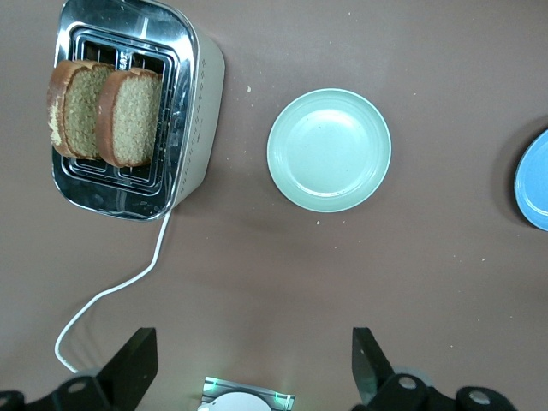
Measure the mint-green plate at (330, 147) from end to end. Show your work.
Physical span ≈ 19.7 cm
Edge pixels: (267, 150), (390, 150)
Apparent span = 390 - 267 = 123 px
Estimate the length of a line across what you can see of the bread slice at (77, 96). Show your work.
Physical span ≈ 10.0 cm
Edge pixels: (67, 156), (84, 61)
Apparent span = √((84 - 67)² + (156 - 61)²) = 97 px
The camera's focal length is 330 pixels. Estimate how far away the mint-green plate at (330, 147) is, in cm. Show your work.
Depth = focal length · physical span / apparent span = 330 · 19.7 / 123 = 52.9 cm
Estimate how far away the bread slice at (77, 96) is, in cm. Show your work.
Depth = focal length · physical span / apparent span = 330 · 10.0 / 97 = 34.0 cm
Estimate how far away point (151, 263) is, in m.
0.62
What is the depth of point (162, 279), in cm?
63.3
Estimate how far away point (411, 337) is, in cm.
65.2
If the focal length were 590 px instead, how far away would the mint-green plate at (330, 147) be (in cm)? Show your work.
Depth = focal length · physical span / apparent span = 590 · 19.7 / 123 = 94.5 cm
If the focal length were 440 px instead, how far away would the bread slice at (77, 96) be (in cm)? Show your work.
Depth = focal length · physical span / apparent span = 440 · 10.0 / 97 = 45.4 cm
